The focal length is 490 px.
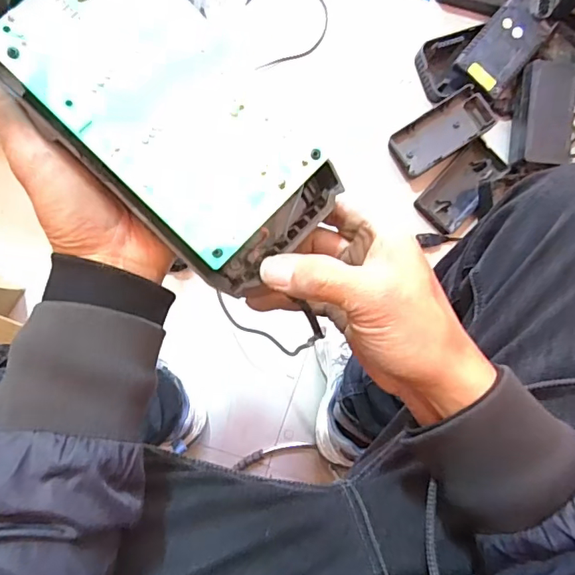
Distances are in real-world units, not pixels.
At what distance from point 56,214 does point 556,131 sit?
80.5cm

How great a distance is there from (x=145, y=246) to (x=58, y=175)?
0.199ft

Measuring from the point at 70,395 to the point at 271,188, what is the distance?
6.07 inches

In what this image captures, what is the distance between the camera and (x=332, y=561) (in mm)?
337

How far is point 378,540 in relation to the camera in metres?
0.34

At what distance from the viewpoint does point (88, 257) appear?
28.4cm

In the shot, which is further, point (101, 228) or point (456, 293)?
point (456, 293)

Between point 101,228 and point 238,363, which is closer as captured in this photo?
point 101,228

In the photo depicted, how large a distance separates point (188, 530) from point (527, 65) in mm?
855

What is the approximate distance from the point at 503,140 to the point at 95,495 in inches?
33.52

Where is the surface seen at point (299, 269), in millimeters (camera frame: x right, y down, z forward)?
(7, -10, 266)

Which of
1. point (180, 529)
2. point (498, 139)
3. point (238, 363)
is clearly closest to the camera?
point (180, 529)

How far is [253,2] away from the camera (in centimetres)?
78.0

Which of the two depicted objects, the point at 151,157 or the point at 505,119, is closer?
the point at 151,157

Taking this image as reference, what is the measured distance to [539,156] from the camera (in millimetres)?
803

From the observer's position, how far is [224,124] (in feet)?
0.84

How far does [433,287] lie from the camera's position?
27.5 cm

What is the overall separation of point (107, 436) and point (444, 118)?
30.05 inches

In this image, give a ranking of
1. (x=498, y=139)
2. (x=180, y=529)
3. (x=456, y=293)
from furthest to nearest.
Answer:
(x=498, y=139)
(x=456, y=293)
(x=180, y=529)

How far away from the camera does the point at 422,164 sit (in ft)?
2.69

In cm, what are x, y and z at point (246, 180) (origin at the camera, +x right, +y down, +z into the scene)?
(-2.2, -5.7, 25.9)

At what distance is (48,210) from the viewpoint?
269 millimetres

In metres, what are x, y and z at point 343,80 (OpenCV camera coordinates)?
(0.094, -0.347, 0.823)
